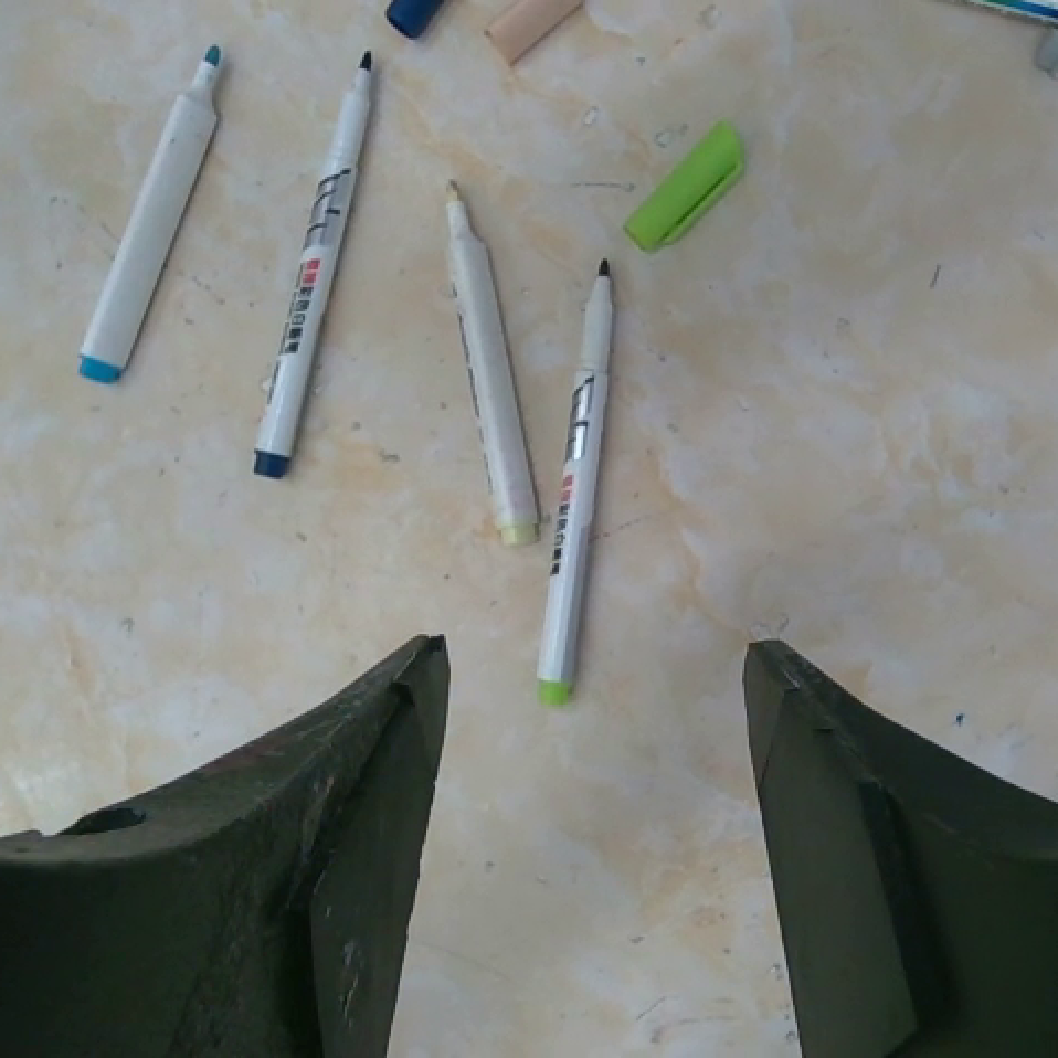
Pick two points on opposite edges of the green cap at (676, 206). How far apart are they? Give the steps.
True size: about 4.2 cm
Opposite edges: (640, 247), (738, 139)
Size in the image = sqrt((738 - 640)^2 + (247 - 139)^2) = 146 px
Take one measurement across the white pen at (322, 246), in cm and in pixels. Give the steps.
True size: about 13.4 cm
Opposite edges: (267, 475), (370, 54)
Size in the image = sqrt((370 - 267)^2 + (475 - 54)^2) = 433 px
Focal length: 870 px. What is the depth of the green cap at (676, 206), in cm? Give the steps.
Distance = focal length * true size / size in the image = 870 * 4.2 / 146 = 25.0 cm
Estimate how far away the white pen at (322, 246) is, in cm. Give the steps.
Distance = focal length * true size / size in the image = 870 * 13.4 / 433 = 26.9 cm
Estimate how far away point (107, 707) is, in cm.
27.7
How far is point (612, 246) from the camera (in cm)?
26.5
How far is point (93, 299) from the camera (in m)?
0.278
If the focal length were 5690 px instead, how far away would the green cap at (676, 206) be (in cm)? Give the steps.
Distance = focal length * true size / size in the image = 5690 * 4.2 / 146 = 163.7 cm
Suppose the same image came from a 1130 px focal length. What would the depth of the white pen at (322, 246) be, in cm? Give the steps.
Distance = focal length * true size / size in the image = 1130 * 13.4 / 433 = 35.0 cm
